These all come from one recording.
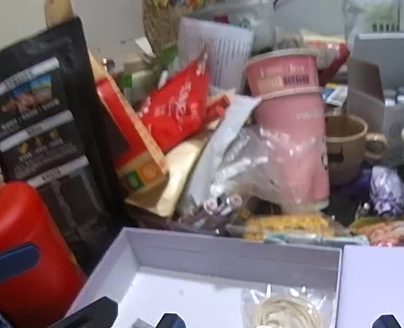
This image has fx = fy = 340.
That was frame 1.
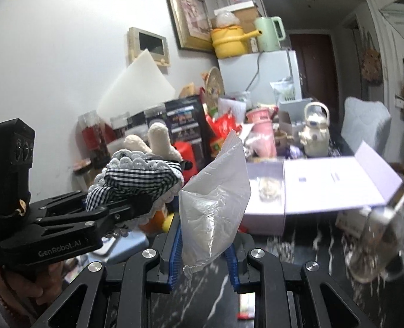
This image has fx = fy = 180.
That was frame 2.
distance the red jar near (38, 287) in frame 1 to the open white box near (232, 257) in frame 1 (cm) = 18.4
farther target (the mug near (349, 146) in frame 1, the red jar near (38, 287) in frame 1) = mug
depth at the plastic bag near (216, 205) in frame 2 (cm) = 8.1
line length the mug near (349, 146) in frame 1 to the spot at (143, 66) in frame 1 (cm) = 41.4
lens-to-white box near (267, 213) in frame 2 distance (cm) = 32.3
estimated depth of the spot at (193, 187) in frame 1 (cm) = 36.3
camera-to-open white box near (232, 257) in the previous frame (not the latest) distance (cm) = 30.4
